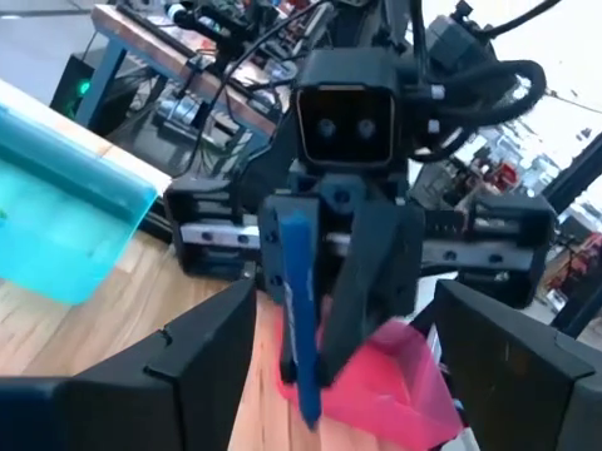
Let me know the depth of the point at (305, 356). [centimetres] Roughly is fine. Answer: approximately 13 cm
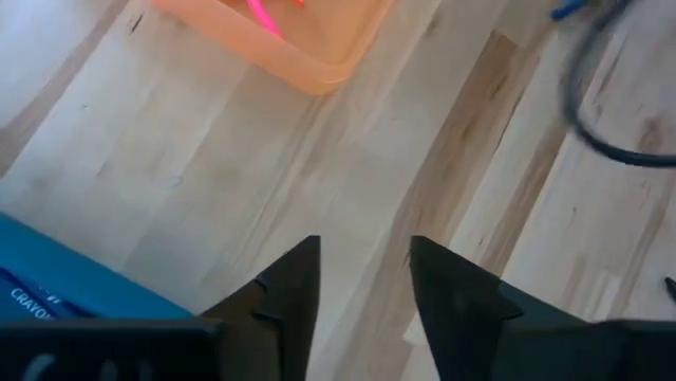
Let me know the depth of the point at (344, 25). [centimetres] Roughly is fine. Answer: approximately 24 cm
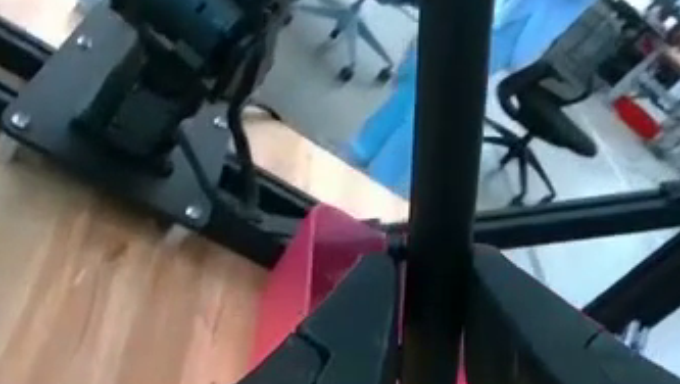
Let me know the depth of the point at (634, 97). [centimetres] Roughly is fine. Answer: approximately 430 cm
